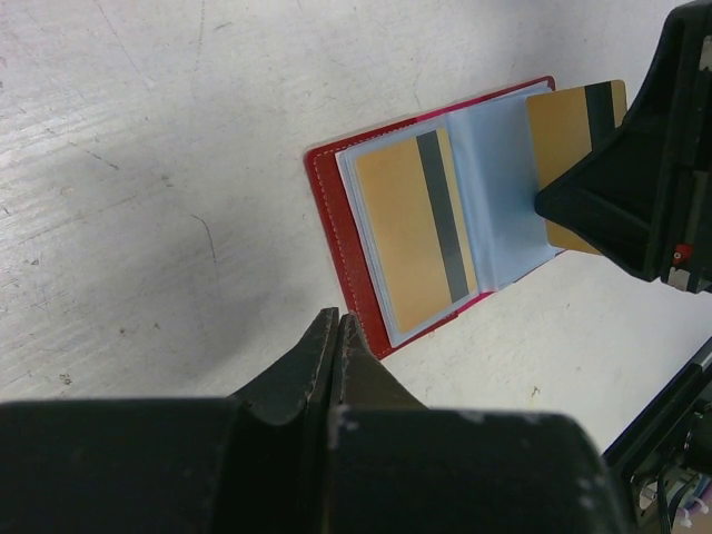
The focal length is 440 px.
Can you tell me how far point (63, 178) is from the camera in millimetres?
140

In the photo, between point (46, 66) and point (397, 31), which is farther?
point (397, 31)

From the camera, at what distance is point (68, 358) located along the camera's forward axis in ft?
0.49

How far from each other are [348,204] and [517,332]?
14.6 cm

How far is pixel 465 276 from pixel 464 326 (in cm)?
3.3

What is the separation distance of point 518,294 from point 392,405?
210mm

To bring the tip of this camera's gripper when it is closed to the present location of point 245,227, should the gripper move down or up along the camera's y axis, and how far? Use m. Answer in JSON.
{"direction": "up", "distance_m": 0.035}

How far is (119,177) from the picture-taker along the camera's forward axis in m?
0.15

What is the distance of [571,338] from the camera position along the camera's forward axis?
0.973 feet

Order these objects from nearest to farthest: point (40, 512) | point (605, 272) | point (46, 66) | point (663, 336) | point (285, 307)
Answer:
point (40, 512)
point (46, 66)
point (285, 307)
point (605, 272)
point (663, 336)

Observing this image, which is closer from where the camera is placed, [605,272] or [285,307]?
[285,307]

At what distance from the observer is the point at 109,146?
145mm

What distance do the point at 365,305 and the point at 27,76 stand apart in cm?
14.7

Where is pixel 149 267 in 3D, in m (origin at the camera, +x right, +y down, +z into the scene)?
(-0.074, -0.002, 0.158)

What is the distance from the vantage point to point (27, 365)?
144 millimetres

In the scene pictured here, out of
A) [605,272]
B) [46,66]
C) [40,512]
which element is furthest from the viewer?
[605,272]

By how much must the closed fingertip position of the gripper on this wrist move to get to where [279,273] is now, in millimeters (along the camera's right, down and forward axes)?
(-26, -17, 34)

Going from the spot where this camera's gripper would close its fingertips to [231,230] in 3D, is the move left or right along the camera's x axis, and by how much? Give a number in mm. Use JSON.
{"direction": "left", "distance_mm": 42}

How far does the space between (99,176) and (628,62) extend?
312 millimetres

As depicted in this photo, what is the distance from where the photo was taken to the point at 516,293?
0.857ft

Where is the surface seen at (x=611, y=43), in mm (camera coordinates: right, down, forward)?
(159, -141, 267)

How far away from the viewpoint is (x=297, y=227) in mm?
184

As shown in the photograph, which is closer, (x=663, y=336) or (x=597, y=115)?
(x=597, y=115)

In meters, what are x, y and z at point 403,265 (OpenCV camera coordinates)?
(0.023, -0.003, 0.204)

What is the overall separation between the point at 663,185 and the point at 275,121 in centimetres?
14.6

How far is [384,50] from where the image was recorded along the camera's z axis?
0.19m

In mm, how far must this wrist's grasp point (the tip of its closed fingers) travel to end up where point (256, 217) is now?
57
